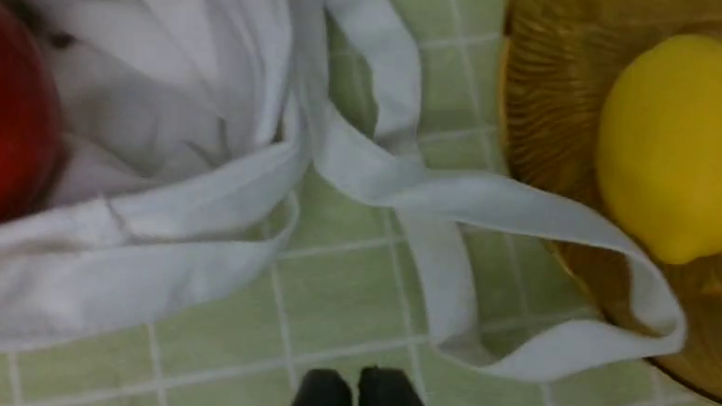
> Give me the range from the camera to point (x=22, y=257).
0.227 meters.
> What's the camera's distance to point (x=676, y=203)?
0.312 meters.
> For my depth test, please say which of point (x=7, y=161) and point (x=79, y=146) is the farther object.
Point (x=79, y=146).
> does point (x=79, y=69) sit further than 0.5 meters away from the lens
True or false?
False.
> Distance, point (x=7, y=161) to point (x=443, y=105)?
0.181 meters.
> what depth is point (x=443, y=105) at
0.357 meters.
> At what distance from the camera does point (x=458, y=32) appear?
0.367 meters.
